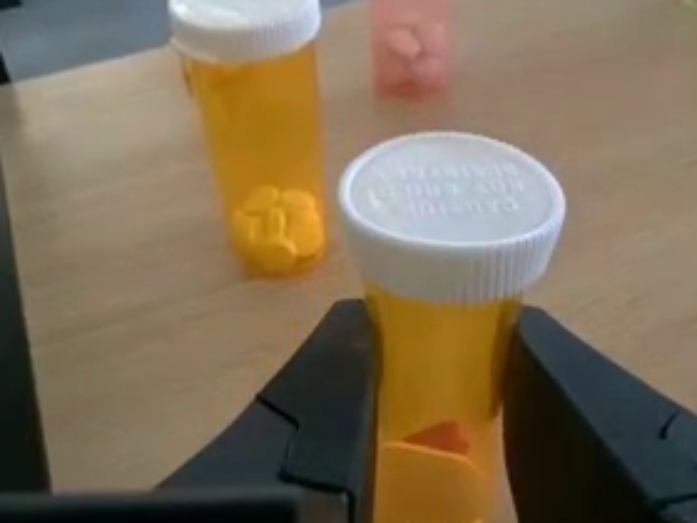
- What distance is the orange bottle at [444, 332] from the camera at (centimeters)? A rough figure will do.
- 10 centimeters
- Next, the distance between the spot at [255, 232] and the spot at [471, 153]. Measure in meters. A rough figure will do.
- 0.08 meters
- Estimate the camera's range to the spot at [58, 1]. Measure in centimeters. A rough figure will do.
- 214 centimeters
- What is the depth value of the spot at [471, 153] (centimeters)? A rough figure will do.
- 10 centimeters
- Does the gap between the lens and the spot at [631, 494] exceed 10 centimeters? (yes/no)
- no
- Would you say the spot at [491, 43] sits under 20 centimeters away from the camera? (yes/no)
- no
